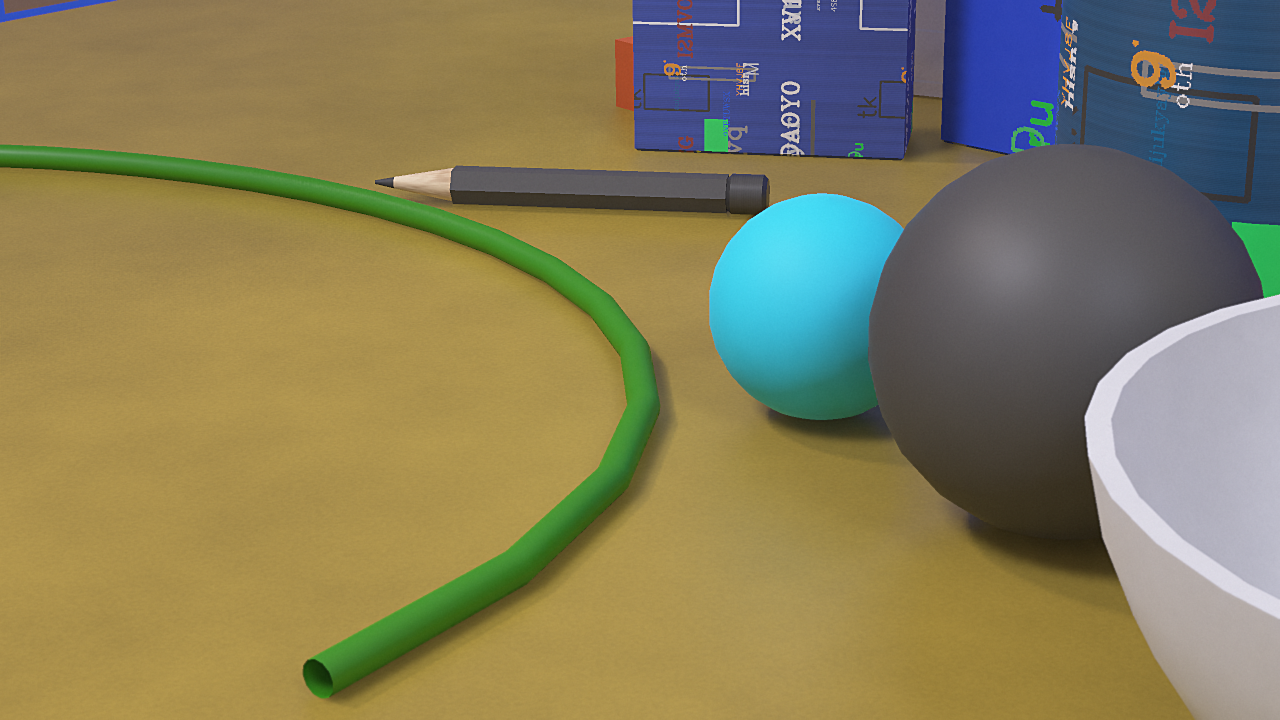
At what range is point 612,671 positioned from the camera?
11.70 inches

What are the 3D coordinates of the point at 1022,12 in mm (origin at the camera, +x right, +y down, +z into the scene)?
(95, -86, 534)

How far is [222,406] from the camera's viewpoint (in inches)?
15.47

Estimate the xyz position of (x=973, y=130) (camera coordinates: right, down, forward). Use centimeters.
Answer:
(8.6, -5.9, 55.4)

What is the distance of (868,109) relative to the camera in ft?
1.78

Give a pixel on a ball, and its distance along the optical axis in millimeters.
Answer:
(802, 304), 360 millimeters

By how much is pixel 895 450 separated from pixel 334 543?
0.10 meters

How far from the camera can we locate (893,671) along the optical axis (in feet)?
0.97

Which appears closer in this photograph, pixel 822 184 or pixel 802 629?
pixel 802 629

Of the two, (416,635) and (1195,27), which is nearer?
(416,635)

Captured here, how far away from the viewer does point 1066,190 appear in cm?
31.0

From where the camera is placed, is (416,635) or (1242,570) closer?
(1242,570)

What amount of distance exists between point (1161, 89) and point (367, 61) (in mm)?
332

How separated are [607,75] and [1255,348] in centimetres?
37.3

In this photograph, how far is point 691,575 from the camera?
325mm

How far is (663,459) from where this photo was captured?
367mm

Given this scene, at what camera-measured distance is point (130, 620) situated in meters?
0.31

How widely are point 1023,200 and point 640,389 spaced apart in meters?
0.10
